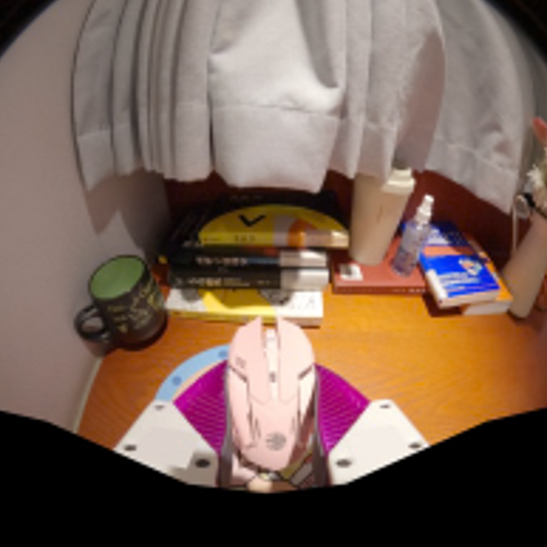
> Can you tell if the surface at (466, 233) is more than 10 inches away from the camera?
Yes.
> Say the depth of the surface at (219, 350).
0.29 metres.
